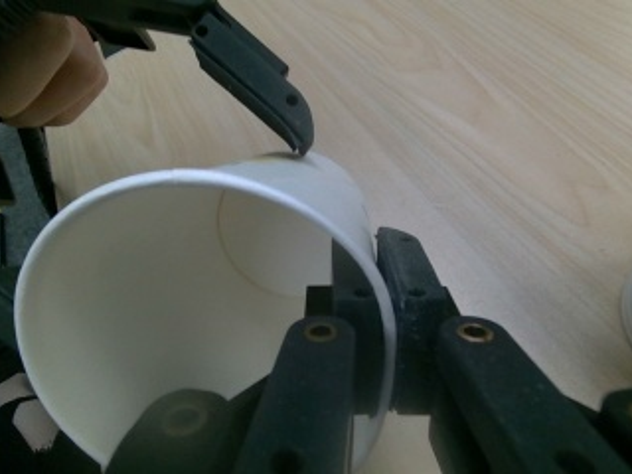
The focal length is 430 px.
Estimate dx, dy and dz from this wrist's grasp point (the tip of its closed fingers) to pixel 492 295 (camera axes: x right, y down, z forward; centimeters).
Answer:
(6.4, 1.9, 7.2)

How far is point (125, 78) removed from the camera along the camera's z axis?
0.34 m

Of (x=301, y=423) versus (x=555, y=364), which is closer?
(x=301, y=423)

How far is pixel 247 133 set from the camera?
0.27 m

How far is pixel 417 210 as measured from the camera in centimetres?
21.5

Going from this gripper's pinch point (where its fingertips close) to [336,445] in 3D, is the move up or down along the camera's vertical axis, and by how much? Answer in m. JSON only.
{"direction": "down", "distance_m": 0.017}

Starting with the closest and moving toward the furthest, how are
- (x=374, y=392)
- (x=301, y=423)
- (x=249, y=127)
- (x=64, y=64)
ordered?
(x=301, y=423) < (x=374, y=392) < (x=64, y=64) < (x=249, y=127)

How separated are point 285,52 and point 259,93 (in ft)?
0.71

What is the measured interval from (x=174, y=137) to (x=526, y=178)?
0.712ft

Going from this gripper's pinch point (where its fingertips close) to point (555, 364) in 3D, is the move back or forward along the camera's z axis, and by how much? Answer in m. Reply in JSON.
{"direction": "forward", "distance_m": 0.052}

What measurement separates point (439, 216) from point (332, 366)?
16.3cm

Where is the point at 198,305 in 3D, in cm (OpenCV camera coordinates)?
(-3.5, 2.1, 13.1)

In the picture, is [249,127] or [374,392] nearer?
[374,392]

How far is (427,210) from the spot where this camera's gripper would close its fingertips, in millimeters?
112

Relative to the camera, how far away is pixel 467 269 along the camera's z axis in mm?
192

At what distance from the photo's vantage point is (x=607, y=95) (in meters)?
0.22

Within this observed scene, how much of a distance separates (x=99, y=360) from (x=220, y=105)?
0.771 ft

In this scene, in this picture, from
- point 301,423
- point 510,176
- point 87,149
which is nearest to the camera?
point 301,423

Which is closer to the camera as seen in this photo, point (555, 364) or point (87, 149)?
point (555, 364)

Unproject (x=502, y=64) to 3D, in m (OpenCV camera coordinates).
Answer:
(0.112, -0.104, 0.252)

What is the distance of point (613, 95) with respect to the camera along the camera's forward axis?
0.725 feet

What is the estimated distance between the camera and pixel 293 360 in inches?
2.44

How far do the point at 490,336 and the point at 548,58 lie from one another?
24.1 centimetres

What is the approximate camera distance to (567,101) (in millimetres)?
226

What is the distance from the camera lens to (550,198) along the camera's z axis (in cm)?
20.0

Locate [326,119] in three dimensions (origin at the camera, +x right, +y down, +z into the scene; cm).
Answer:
(0.7, -7.2, 26.4)

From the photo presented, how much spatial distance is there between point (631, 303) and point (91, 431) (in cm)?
18.0
